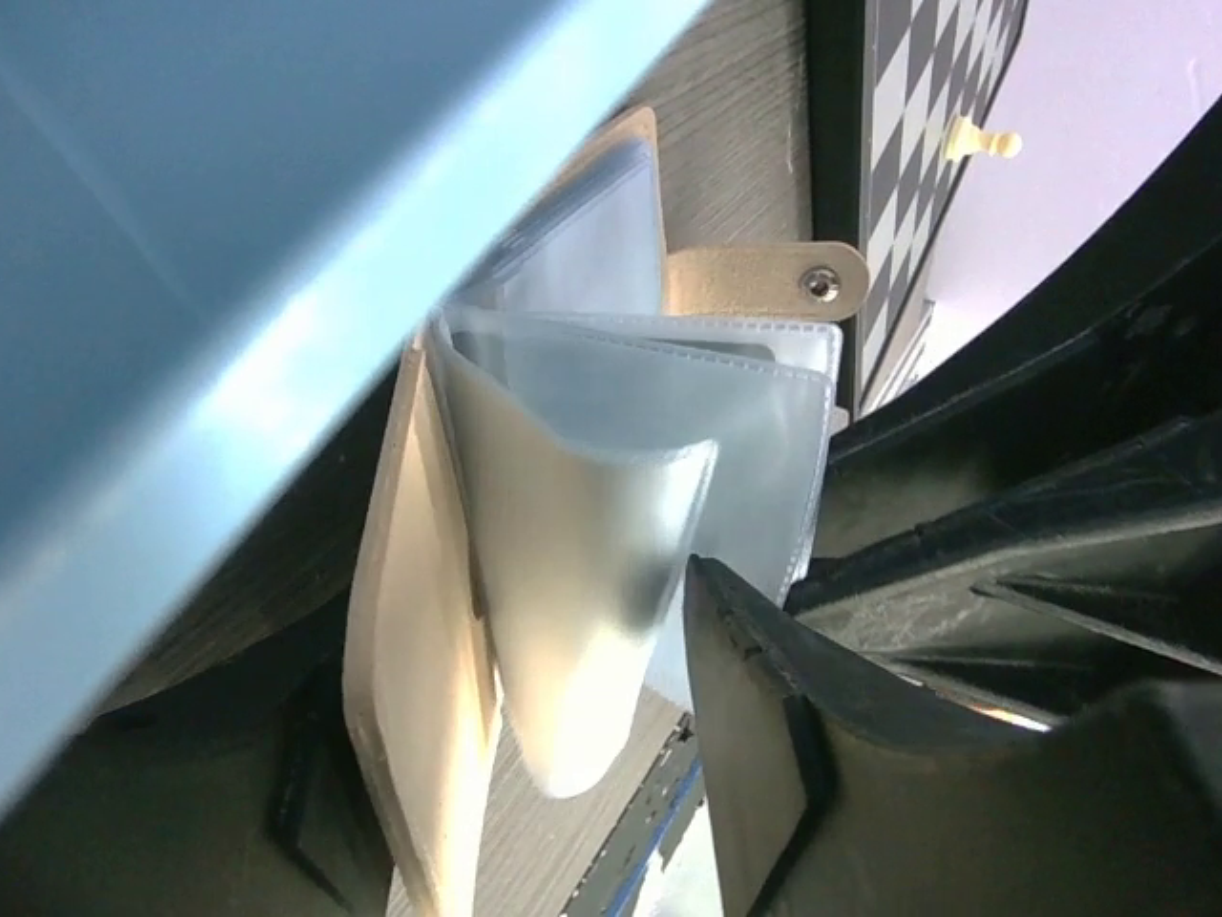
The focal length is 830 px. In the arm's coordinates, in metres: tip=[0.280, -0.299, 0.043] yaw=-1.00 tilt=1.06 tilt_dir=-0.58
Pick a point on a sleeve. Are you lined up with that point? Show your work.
Sleeve: pixel (602, 554)
Where the gripper would land, going straight down: (424, 515)
Error right in the image ≈ -0.018 m, ignoring height (the point only appears right of the landing spot because of the viewpoint)
Error up in the image ≈ 0.019 m, ignoring height (the point only appears below the landing spot because of the viewpoint)
Image right, in the arm's axes = (cos(yaw), sin(yaw)) = (cos(-1.00), sin(-1.00)) = (0.540, -0.841)
Image up, in the arm's axes = (-sin(yaw), cos(yaw)) = (0.841, 0.540)
Move = error right × image right + error up × image up = -0.018 × (0.540, -0.841) + 0.019 × (0.841, 0.540) = (0.006, 0.025) m
Target = tip + move = (0.280, -0.299) + (0.006, 0.025) = (0.286, -0.274) m
Distance to move = √(0.006² + 0.025²) = 0.026 m
Lined up (within 0.02 m)? 0.026 ≥ 0.02, so no
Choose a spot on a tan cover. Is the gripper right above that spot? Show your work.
Tan cover: pixel (417, 652)
Where the gripper would land, going straight down: (424, 515)
Error right in the image ≈ -0.047 m
Error up in the image ≈ 0.019 m, ignoring height (the point only appears below the landing spot because of the viewpoint)
Image right, in the arm's axes = (cos(yaw), sin(yaw)) = (cos(-1.00), sin(-1.00)) = (0.540, -0.841)
Image up, in the arm's axes = (-sin(yaw), cos(yaw)) = (0.841, 0.540)
Move = error right × image right + error up × image up = -0.047 × (0.540, -0.841) + 0.019 × (0.841, 0.540) = (-0.009, 0.050) m
Target = tip + move = (0.280, -0.299) + (-0.009, 0.050) = (0.271, -0.249) m
Distance to move = √((-0.009)² + 0.050²) = 0.051 m
Lined up (within 0.02 m)? 0.051 ≥ 0.02, so no
